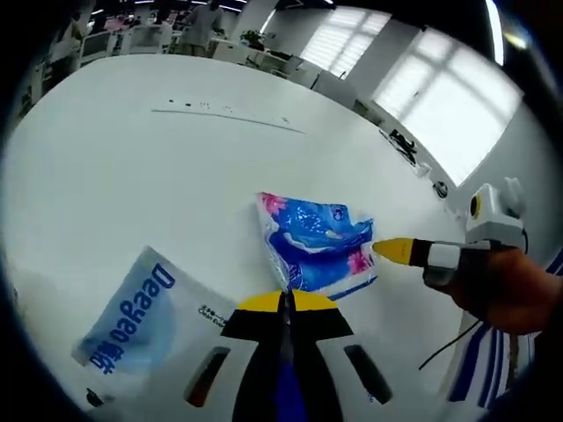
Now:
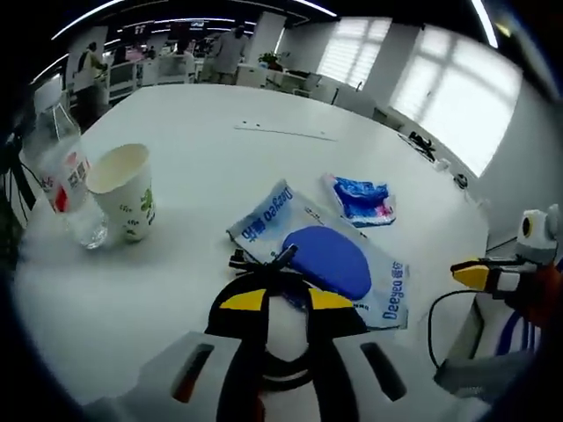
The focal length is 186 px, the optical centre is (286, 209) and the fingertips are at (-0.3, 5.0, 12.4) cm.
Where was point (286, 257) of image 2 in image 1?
out of view
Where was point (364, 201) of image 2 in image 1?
[329, 255]
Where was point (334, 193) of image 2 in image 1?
[272, 250]
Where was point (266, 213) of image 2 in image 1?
[113, 332]
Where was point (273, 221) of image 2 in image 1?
[134, 339]
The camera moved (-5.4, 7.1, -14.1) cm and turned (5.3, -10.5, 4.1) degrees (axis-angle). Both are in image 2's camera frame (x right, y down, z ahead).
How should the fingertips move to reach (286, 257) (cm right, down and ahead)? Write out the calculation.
In image 1: out of view, so can't triangulate
Depth by eye ≈ 16.5 cm
Right of the camera = (x - centre x) · depth / focal length = (286 - 286) · 16.5 / 186 = 0.0 cm
Down from the camera = (y - centre y) · depth / focal length = (257 - 209) · 16.5 / 186 = 4.3 cm
From the fingertips = (right, down, depth) - fingertips = (0.0, 4.3, 16.5) - (-0.3, 5.0, 12.4) = (0.3, -0.7, 4.1) cm
Would closing now pinch that exact spot? no
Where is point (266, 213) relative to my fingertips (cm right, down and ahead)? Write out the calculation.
In image 1: (113, 332)
Lens distortion: too large to triangulate
Depth by eye ≈ 20.1 cm
Right of the camera = (x - centre x) · depth / focal length = (266 - 286) · 20.1 / 186 = -2.2 cm
Down from the camera = (y - centre y) · depth / focal length = (213 - 209) · 20.1 / 186 = 0.4 cm
From the fingertips = (right, down, depth) - fingertips = (-2.2, 0.4, 20.1) - (-0.3, 5.0, 12.4) = (-1.9, -4.6, 7.7) cm
Would closing now pinch that exact spot? no
